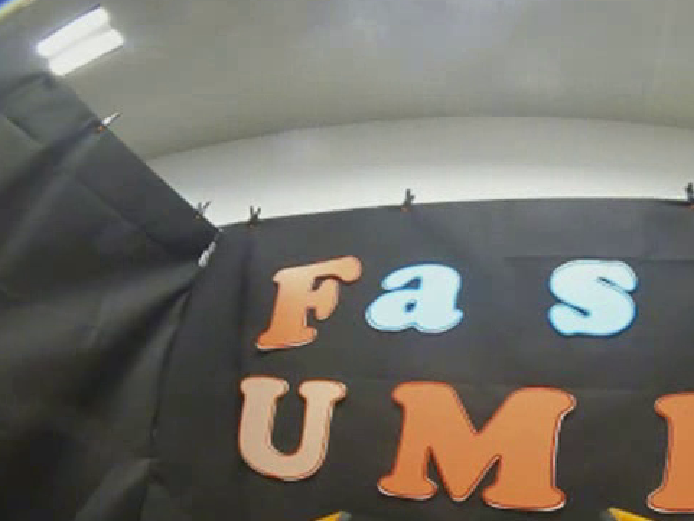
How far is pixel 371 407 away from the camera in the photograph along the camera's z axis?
2.746 ft

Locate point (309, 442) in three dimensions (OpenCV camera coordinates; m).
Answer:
(-0.111, 0.421, 0.828)

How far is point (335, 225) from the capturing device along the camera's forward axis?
3.965 feet

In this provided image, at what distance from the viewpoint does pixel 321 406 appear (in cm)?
86.9

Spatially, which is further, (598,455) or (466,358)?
(466,358)

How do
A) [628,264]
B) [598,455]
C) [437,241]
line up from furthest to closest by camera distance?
[437,241] → [628,264] → [598,455]

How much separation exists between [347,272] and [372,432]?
0.46 m

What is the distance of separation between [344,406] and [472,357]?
13.12 inches

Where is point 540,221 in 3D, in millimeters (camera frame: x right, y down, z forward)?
(534, -129, 965)

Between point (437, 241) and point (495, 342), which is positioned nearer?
point (495, 342)

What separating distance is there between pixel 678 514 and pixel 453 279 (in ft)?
2.65

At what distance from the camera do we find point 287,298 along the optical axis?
1.09 meters

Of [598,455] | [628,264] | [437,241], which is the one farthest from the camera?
[437,241]

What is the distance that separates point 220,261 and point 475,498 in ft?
3.24

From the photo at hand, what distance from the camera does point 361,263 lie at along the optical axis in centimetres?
108.9

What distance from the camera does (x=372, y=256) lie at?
1094mm

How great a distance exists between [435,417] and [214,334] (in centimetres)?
64.4

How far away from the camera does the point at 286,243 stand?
1223 mm

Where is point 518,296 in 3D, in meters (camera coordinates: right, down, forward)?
(0.424, 0.083, 0.861)

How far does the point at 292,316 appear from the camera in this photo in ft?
3.44

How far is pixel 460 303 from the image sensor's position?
910mm

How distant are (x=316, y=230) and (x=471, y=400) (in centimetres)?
72.0

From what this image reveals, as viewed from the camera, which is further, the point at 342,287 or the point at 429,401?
the point at 342,287
